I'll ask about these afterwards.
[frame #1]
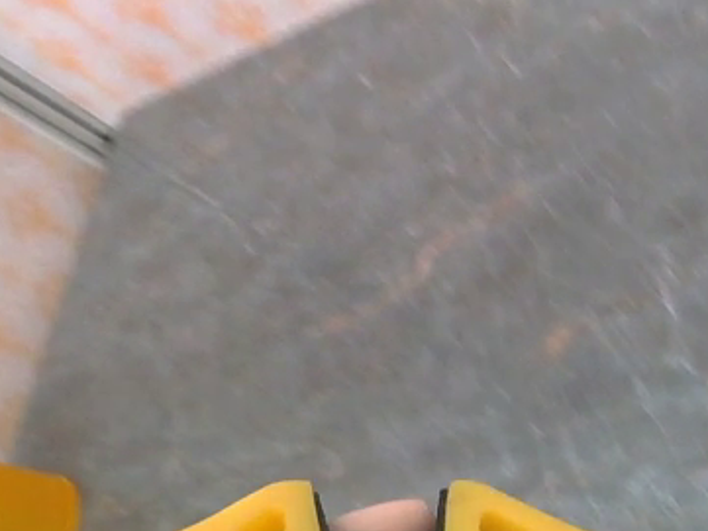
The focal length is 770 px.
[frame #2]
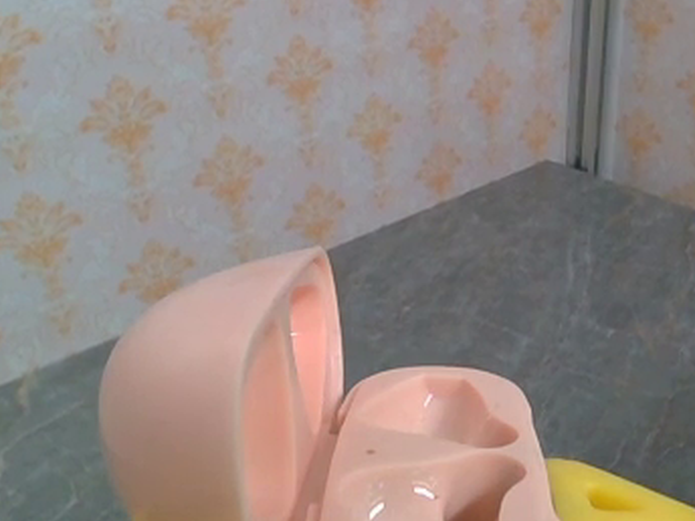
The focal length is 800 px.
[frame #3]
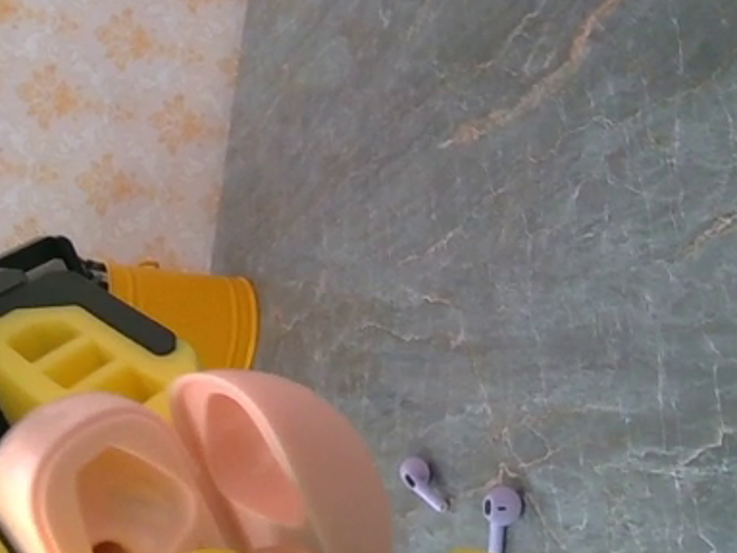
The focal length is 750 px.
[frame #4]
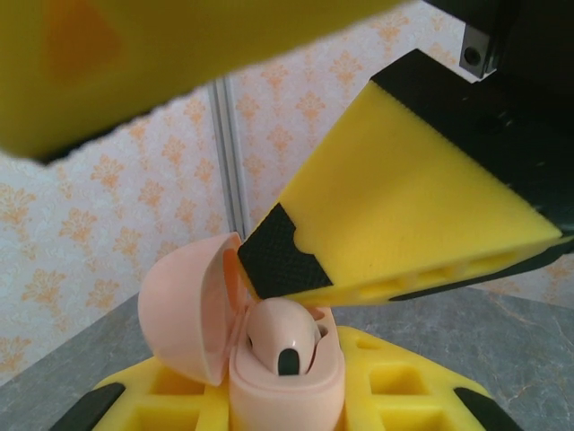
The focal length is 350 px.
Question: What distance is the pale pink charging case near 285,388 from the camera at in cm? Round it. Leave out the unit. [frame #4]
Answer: 5

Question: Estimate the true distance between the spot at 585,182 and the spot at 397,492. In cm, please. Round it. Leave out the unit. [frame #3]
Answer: 19

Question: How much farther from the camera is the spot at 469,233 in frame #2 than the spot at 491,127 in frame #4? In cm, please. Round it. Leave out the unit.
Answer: 63

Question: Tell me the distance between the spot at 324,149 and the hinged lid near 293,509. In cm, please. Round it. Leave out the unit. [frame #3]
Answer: 44

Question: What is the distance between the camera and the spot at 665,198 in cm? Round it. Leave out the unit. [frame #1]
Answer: 40

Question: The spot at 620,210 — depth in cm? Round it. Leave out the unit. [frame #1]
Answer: 41

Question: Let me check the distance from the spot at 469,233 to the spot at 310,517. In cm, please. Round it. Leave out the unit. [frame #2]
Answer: 65

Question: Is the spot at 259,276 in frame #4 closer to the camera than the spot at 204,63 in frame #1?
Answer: yep

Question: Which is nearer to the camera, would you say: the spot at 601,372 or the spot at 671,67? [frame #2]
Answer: spot at 601,372

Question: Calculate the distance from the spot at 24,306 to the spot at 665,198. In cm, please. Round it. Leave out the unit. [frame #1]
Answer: 68

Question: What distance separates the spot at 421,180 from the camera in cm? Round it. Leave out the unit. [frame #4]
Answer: 8

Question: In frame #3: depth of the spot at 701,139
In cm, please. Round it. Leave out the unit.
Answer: 26

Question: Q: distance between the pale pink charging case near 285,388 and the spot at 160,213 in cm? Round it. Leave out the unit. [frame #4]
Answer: 65

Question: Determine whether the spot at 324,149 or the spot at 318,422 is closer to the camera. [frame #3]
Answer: spot at 318,422

